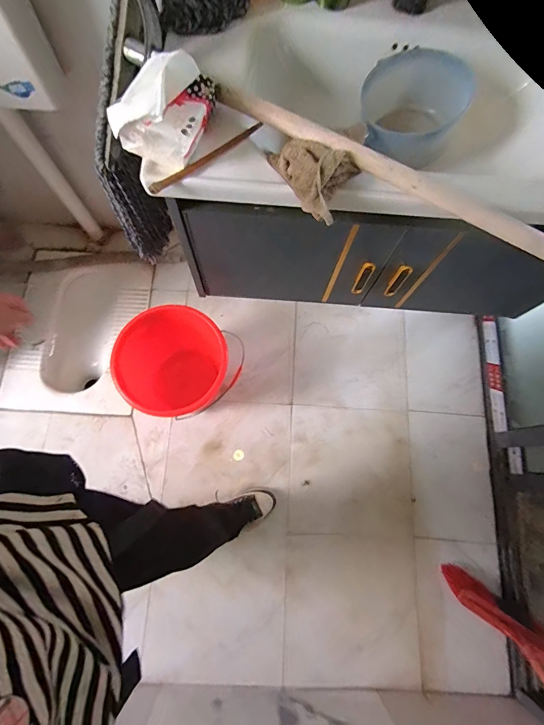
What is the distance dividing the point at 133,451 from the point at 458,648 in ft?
3.76

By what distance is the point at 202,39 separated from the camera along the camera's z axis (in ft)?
1.84

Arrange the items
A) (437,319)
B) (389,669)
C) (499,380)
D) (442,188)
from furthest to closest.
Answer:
(437,319) → (499,380) → (389,669) → (442,188)

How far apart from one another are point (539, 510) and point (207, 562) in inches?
48.31

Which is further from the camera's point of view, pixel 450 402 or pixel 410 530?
pixel 450 402

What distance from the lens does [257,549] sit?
1.12 m

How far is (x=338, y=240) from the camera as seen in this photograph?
2.020ft

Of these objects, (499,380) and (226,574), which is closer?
(226,574)

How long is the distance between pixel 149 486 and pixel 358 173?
1.05m

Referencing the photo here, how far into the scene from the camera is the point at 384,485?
1.17 metres

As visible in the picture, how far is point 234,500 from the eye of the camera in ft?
3.54

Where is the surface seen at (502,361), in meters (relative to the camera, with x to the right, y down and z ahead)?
(0.784, -0.003, 1.223)

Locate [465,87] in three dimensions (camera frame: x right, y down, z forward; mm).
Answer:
(341, -484, 632)

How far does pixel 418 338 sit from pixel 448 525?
2.266ft

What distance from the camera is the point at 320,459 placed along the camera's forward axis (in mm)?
1204

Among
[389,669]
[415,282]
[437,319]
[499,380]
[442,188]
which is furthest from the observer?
[437,319]

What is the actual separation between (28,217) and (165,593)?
4.622ft

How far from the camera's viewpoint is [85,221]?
128.2cm

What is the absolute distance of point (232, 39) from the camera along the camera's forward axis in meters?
0.56

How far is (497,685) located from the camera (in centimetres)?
102.4

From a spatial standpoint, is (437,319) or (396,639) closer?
(396,639)

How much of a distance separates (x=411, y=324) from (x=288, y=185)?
112.6 centimetres

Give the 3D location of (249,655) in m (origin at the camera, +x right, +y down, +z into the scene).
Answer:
(-0.066, 0.838, 1.027)
